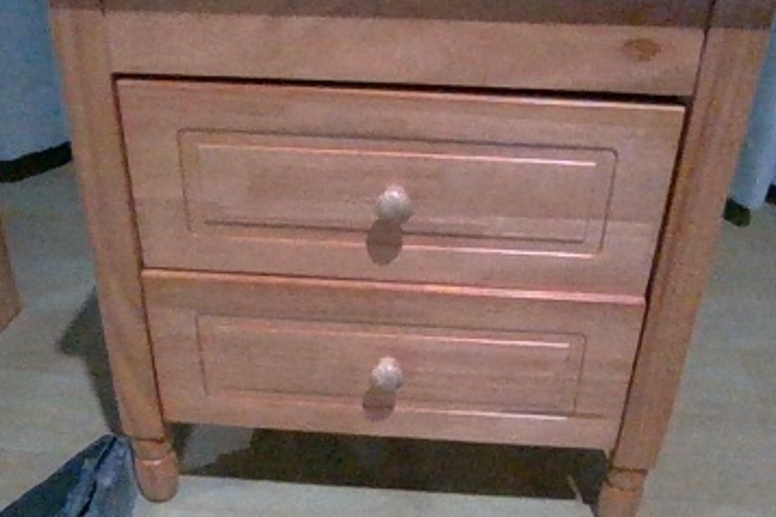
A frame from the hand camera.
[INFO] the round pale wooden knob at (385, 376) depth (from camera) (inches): 25.5
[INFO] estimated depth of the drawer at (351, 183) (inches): 22.8
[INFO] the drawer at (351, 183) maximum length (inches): 14.0
